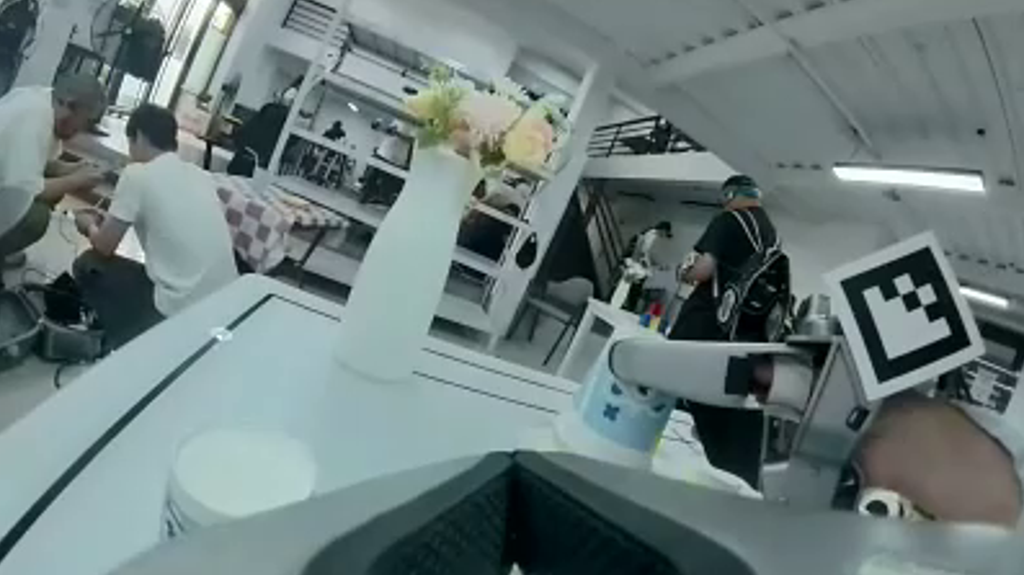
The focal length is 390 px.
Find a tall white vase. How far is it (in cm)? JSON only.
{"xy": [383, 326], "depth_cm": 37.1}
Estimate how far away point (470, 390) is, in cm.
44.6
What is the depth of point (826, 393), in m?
0.145
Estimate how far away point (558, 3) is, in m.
3.000
